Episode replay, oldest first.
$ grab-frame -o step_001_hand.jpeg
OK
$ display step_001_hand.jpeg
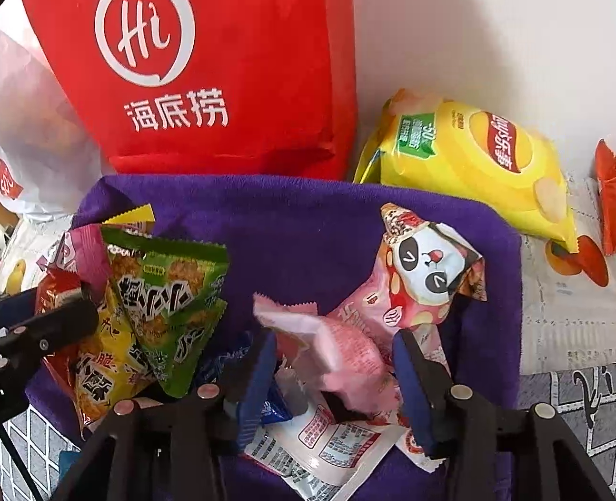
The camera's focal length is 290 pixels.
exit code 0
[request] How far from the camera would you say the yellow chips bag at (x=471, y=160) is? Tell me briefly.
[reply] Approximately 0.177 m.
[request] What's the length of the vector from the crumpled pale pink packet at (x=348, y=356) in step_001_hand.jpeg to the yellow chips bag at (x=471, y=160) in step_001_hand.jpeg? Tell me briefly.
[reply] roughly 0.160 m
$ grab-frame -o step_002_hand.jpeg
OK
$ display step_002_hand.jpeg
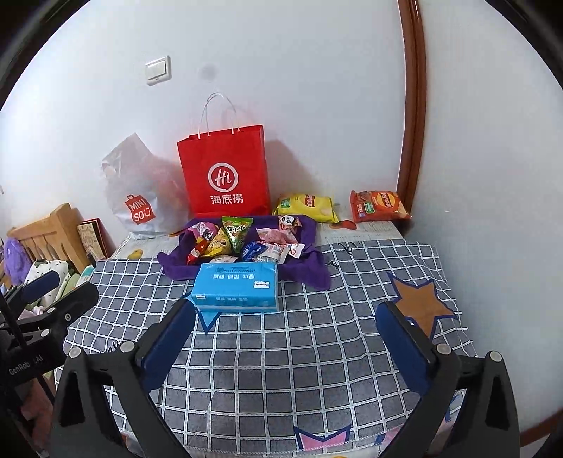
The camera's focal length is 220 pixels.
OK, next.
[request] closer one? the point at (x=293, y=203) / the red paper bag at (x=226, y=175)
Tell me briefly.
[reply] The red paper bag at (x=226, y=175), it seems.
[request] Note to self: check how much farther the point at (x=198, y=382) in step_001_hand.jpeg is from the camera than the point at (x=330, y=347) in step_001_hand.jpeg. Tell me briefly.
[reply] Just about 0.033 m.
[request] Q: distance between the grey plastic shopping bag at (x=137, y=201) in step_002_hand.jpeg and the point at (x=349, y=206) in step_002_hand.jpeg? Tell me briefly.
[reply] About 0.680 m.
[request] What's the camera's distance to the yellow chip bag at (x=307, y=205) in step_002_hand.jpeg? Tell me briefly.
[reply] Roughly 0.632 m.
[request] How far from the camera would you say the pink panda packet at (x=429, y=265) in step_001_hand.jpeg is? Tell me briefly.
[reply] That's 0.115 m.
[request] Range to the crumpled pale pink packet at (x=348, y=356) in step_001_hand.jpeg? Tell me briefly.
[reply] 0.111 m or so.
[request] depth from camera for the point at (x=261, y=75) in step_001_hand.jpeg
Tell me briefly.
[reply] Approximately 0.135 m.
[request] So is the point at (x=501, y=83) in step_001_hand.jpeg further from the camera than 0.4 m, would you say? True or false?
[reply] false
